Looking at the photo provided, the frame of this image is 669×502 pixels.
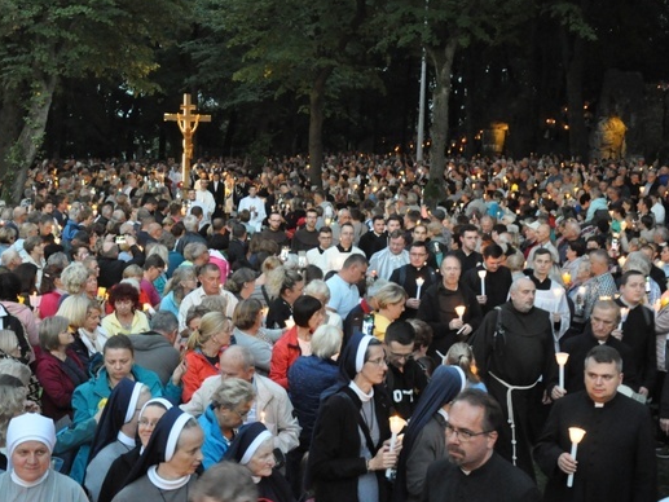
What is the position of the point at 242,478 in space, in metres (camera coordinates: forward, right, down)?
(4.27, -0.35, 0.85)

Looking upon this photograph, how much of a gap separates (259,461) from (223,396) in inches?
33.7

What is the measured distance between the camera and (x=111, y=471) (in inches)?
229

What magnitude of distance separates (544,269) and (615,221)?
7.50 metres

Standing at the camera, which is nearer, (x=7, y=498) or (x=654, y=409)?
(x=7, y=498)

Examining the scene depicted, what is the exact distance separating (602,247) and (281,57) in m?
18.0

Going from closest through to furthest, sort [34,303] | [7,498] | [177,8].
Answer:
[7,498] → [34,303] → [177,8]

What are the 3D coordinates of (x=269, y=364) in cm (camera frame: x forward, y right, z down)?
(848, -48, 85)

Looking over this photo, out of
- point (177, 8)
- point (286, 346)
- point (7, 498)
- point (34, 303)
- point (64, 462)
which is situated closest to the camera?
point (7, 498)

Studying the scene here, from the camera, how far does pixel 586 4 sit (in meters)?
42.9

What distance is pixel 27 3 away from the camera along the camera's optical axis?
25494mm

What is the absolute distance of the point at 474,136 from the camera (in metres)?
54.1

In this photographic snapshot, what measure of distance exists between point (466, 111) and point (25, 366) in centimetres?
4929

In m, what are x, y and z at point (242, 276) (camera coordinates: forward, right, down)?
(10.66, -0.86, 0.24)

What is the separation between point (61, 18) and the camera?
26.4 meters

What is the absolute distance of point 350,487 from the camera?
6.43m

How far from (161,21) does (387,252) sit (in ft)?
56.2

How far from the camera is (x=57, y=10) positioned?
25223mm

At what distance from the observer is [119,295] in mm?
9456

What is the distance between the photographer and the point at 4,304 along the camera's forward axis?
9.57 metres

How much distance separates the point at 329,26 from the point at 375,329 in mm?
22414

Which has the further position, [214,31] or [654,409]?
[214,31]

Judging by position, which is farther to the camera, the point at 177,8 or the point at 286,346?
the point at 177,8
